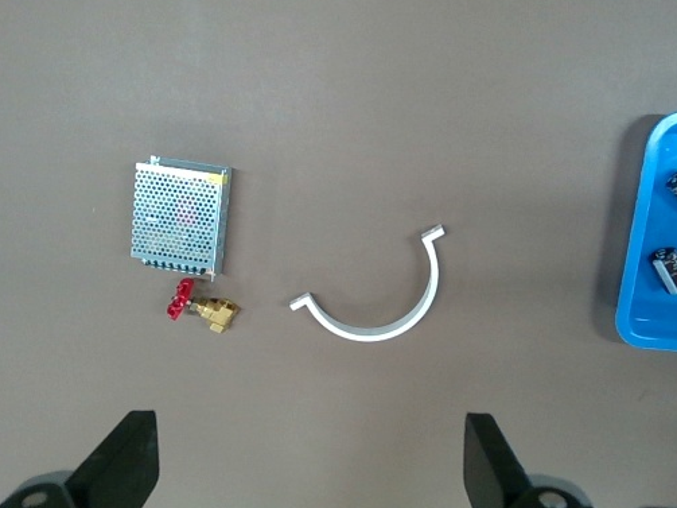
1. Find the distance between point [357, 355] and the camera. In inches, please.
~25.5 inches
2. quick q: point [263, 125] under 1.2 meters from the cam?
yes
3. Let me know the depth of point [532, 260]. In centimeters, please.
~60.6 centimeters
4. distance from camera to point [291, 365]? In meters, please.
~0.657 meters
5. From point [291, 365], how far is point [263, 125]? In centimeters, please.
~29.4 centimeters
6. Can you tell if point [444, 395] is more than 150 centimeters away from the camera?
no
